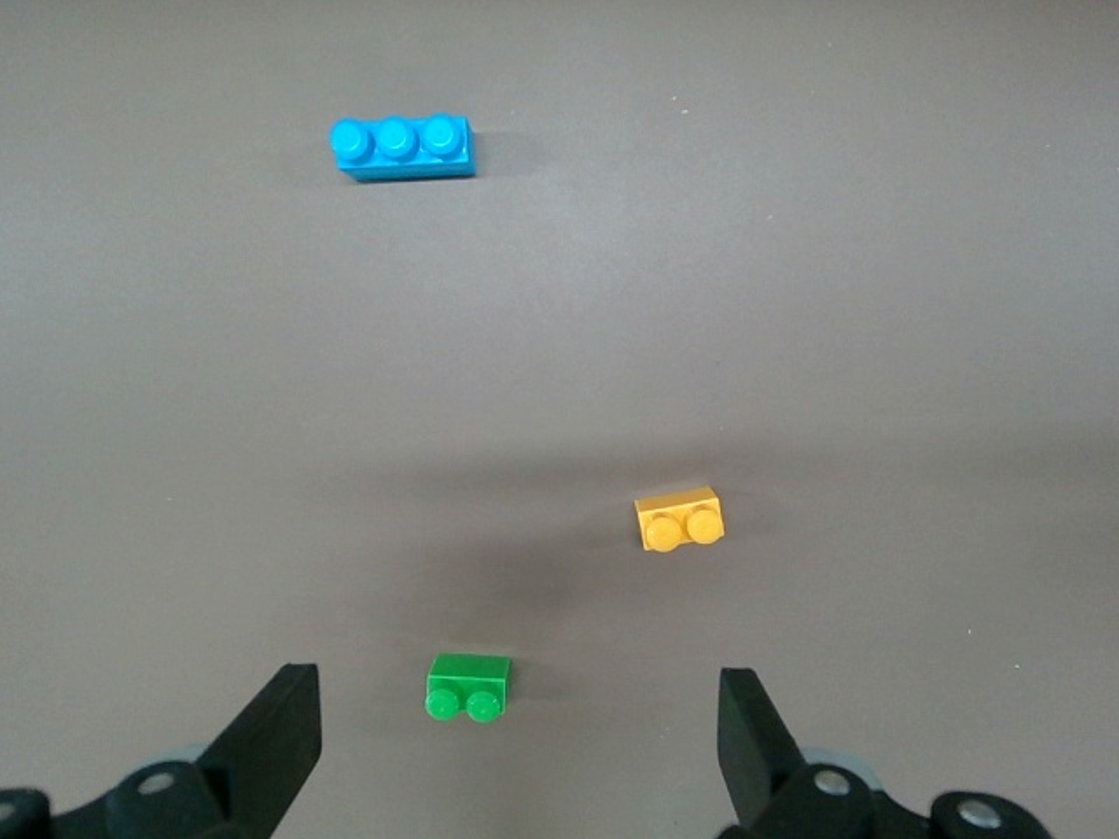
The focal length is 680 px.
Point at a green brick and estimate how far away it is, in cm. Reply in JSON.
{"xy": [464, 682], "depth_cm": 54.0}
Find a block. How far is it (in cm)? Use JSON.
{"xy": [674, 520], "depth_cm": 50.5}
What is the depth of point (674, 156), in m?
0.510
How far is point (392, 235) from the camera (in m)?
0.521
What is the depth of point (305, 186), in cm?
51.6
